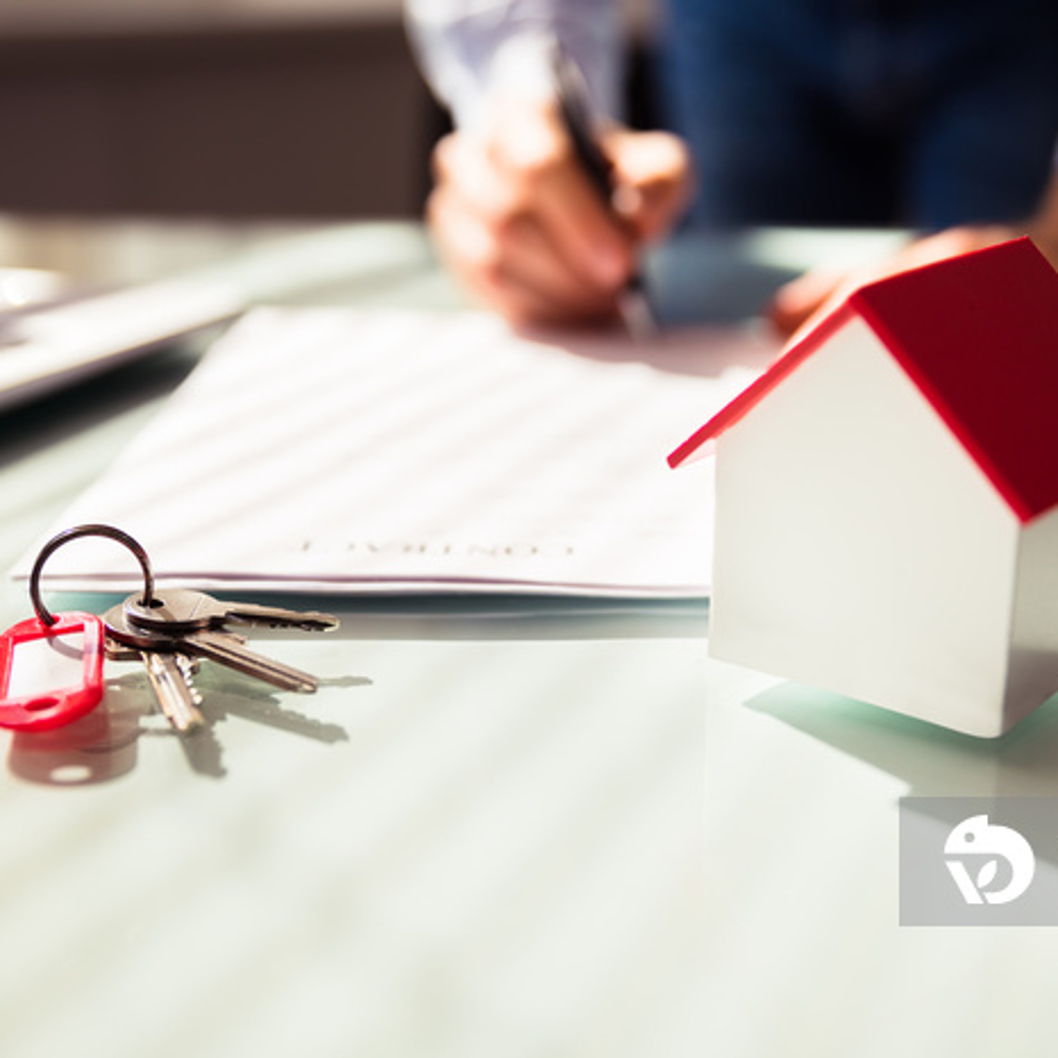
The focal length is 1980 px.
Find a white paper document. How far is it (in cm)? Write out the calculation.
Position in the image: (418, 459)
Edges: (23, 561), (759, 371)
Size in pixels = sqrt((759 - 23)^2 + (561 - 371)^2) = 760 px
Real size ≈ 22.5 cm
Depth = focal length * real size / size in pixels = 1980 * 22.5 / 760 = 58.6 cm
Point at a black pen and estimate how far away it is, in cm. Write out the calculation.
Position in the image: (598, 180)
Edges: (559, 46), (645, 337)
Size in pixels = sqrt((645 - 559)^2 + (337 - 46)^2) = 303 px
Real size ≈ 11.6 cm
Depth = focal length * real size / size in pixels = 1980 * 11.6 / 303 = 75.8 cm
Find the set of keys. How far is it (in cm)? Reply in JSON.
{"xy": [144, 634], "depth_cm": 47.0}
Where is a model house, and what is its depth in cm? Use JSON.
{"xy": [934, 493], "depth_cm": 42.9}
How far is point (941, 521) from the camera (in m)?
0.430
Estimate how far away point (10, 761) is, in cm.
44.0
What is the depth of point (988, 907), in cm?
40.2
